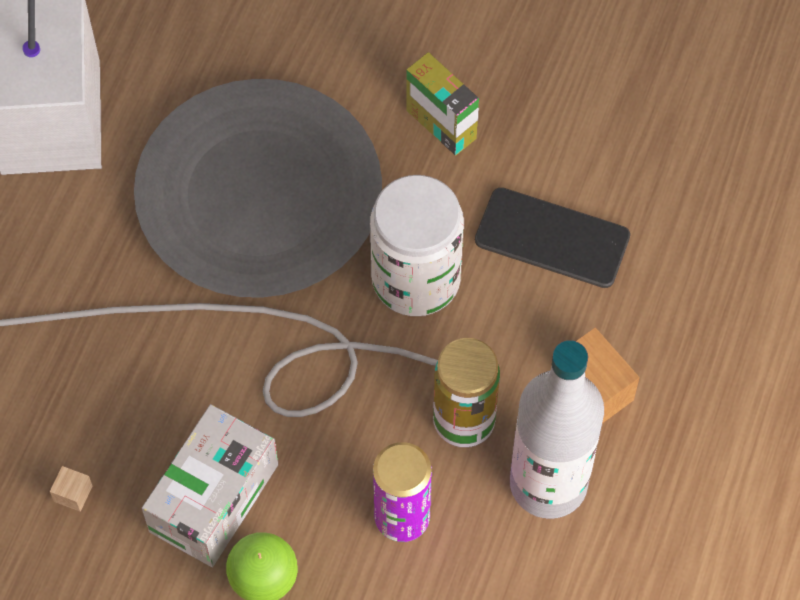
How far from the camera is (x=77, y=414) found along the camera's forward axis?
2146 mm

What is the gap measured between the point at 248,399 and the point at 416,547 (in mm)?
226

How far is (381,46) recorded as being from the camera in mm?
2327

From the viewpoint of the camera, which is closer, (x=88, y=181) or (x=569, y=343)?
(x=569, y=343)

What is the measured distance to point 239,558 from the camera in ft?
6.636

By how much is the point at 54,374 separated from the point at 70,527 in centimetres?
16.2

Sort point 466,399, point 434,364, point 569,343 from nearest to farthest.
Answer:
point 569,343
point 466,399
point 434,364

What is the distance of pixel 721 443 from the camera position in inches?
83.94

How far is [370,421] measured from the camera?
2.142 m

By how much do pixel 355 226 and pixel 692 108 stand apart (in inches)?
15.09

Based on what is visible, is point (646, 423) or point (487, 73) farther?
point (487, 73)

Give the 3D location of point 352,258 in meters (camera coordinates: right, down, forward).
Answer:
(-0.048, -0.042, 2.219)

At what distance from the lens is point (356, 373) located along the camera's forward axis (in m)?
2.164

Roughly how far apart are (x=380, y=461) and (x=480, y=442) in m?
0.173

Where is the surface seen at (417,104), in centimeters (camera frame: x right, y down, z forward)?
(1.8, -20.3, 225.6)

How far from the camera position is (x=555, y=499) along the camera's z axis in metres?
2.051

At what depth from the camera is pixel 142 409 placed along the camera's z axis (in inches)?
84.56
